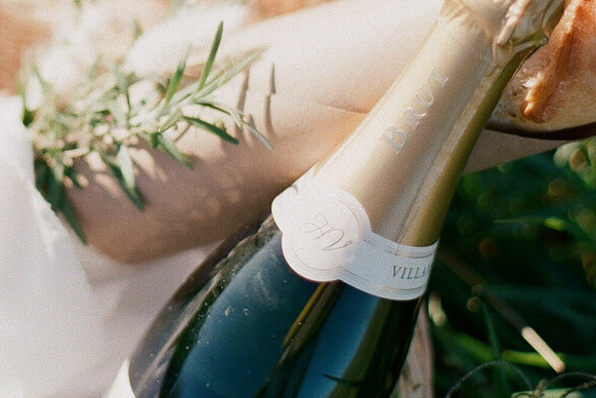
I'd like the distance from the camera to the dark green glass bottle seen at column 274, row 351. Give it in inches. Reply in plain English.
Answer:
From the lens, the dark green glass bottle seen at column 274, row 351 is about 21.3 inches away.
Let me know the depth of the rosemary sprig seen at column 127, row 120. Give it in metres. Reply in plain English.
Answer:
The camera is separated from the rosemary sprig seen at column 127, row 120 by 0.561 metres.
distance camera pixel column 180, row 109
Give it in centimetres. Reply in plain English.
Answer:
Relative to the camera, pixel column 180, row 109 sits at a depth of 54.5 centimetres.
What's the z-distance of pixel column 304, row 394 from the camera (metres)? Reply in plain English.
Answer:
Pixel column 304, row 394 sits 0.544 metres from the camera.
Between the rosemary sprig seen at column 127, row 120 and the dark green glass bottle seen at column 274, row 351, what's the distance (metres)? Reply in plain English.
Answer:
Measured point to point, the rosemary sprig seen at column 127, row 120 and the dark green glass bottle seen at column 274, row 351 are 0.088 metres apart.
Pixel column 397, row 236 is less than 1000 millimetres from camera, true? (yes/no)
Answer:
Yes
